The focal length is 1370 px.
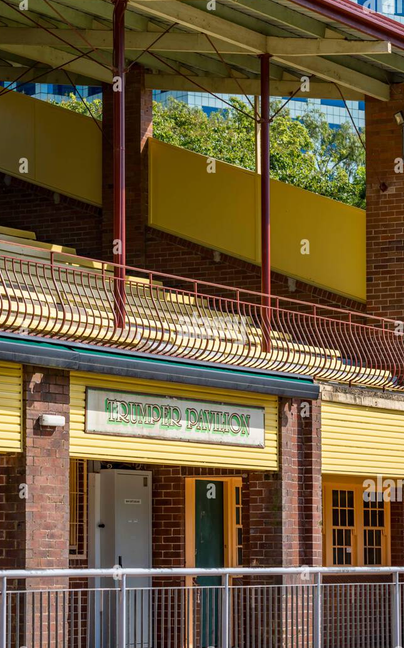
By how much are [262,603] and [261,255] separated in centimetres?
856

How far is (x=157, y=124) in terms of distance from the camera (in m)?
48.2

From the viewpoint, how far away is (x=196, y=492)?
19.6 metres

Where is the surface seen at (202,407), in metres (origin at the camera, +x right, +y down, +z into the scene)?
(0.00, 1.03, 16.96)

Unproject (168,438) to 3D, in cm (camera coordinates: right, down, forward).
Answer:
(-40, 137, 1640)

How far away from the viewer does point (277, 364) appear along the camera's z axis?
60.2ft

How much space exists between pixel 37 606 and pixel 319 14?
11411mm

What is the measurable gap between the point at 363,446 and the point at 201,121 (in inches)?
1262

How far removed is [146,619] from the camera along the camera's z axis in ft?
37.6

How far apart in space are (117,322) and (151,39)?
6.94m

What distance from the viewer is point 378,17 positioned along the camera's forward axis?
67.6 feet

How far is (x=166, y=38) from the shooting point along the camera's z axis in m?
21.7

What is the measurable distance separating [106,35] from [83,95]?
4698 cm

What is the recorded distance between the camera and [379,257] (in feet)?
76.8

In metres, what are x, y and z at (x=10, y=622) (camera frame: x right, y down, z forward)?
(-1.52, 2.37, 10.87)

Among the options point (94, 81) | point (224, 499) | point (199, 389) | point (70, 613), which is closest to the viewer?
point (70, 613)

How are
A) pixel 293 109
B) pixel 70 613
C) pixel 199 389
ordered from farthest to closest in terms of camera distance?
pixel 293 109 > pixel 199 389 > pixel 70 613

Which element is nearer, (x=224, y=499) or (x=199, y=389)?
(x=199, y=389)

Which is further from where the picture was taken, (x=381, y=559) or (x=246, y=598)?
(x=381, y=559)

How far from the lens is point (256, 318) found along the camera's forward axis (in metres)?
19.9

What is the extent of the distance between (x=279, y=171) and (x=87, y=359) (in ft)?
112

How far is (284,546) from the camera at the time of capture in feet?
58.6
